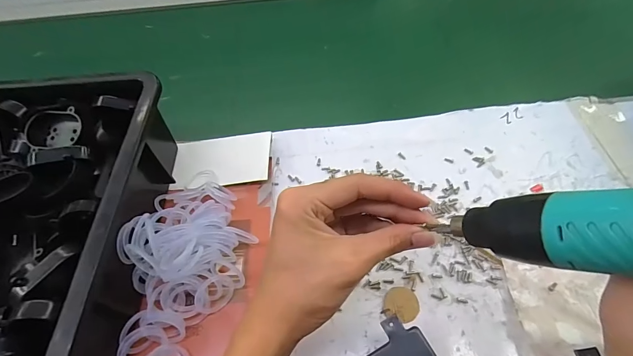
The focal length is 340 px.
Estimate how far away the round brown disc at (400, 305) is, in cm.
28.3
